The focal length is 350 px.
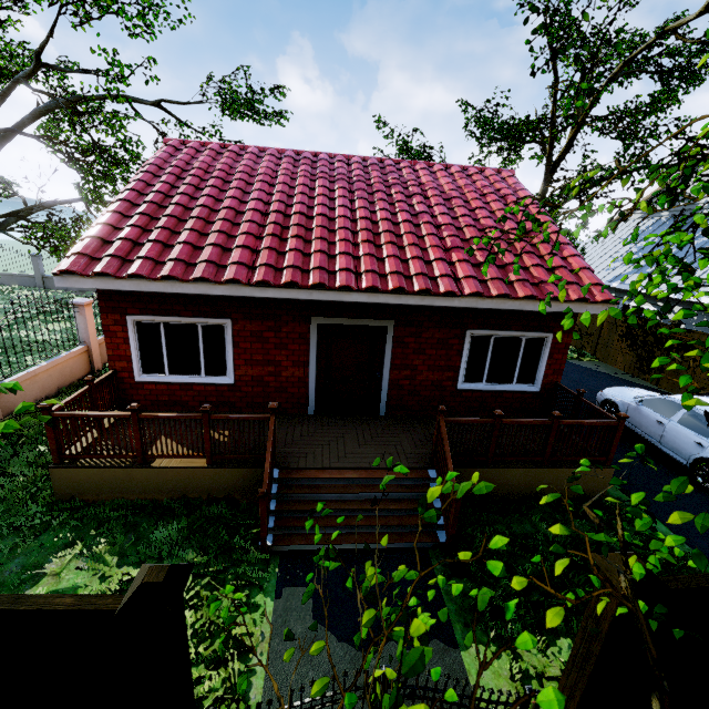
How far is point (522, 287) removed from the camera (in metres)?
7.05

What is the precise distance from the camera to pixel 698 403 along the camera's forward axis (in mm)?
1245

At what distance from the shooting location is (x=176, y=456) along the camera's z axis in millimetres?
5965

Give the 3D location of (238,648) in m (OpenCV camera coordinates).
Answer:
(-0.45, 1.13, 1.37)

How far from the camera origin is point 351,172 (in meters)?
10.1

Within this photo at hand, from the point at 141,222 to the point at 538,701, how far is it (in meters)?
8.70

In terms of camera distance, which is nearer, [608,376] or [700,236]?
[608,376]

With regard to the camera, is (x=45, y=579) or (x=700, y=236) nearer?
(x=45, y=579)

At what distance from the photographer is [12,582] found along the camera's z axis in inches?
183

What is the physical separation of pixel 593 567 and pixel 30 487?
8394mm

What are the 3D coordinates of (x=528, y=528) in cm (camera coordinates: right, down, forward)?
(304, 304, 618)

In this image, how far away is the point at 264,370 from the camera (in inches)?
301

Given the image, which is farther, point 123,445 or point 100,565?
point 123,445

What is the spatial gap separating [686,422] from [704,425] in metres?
0.74

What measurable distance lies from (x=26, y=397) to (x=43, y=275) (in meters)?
20.2

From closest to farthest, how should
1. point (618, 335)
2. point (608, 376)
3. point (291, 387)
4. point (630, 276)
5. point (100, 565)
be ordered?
point (100, 565), point (291, 387), point (608, 376), point (618, 335), point (630, 276)

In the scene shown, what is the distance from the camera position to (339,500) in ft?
19.5

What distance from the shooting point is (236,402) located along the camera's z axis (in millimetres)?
7828

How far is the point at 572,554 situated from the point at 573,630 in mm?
1222

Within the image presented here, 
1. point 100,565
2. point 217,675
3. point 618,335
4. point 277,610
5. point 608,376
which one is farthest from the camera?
point 618,335

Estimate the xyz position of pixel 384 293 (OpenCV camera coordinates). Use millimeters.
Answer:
(577, -1165, 6719)

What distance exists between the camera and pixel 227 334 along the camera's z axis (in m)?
7.31

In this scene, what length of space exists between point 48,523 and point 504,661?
6765 mm
